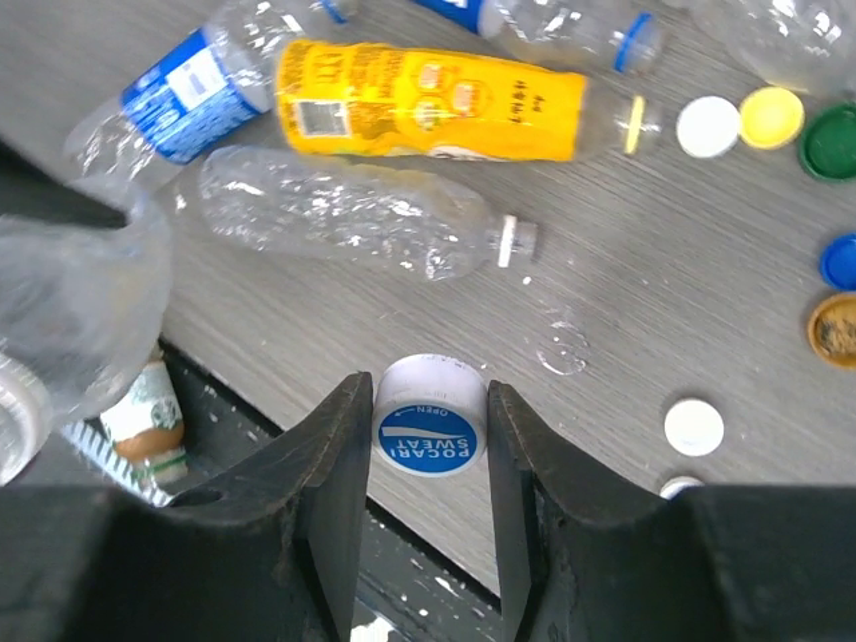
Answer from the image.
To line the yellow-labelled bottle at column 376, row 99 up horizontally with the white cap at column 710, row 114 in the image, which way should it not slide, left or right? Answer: Left
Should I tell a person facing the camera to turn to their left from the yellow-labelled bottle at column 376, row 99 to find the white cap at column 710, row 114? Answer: Yes
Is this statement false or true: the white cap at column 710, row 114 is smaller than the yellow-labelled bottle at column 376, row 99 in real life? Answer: True
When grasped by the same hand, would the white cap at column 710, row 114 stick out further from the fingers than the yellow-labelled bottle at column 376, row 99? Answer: No
